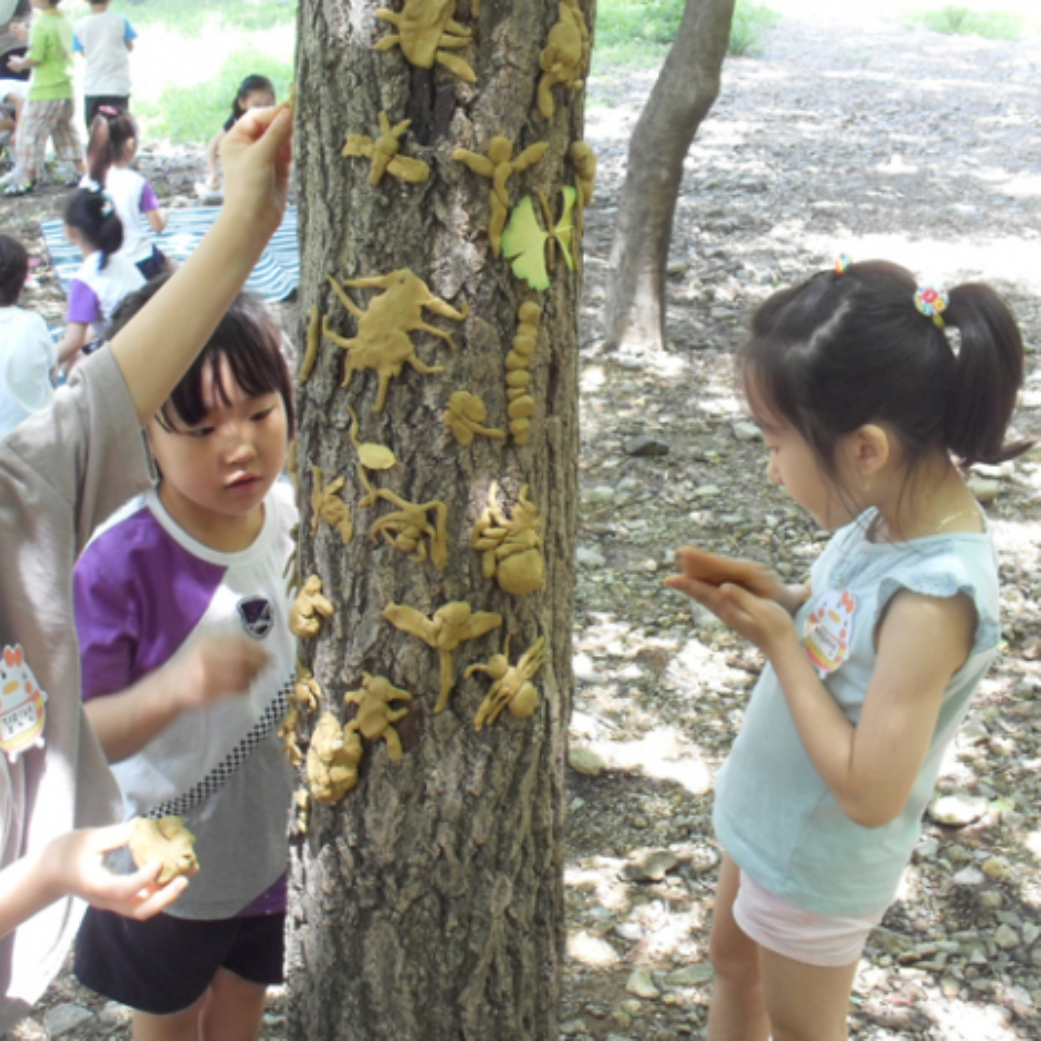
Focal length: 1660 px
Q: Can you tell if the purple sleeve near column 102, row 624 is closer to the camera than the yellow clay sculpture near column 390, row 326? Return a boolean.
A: false
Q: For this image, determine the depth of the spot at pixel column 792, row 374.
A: around 153 centimeters
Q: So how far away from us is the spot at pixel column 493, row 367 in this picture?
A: around 141 centimeters
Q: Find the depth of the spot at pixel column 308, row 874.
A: around 161 centimeters
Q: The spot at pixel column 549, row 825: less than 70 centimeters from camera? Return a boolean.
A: false
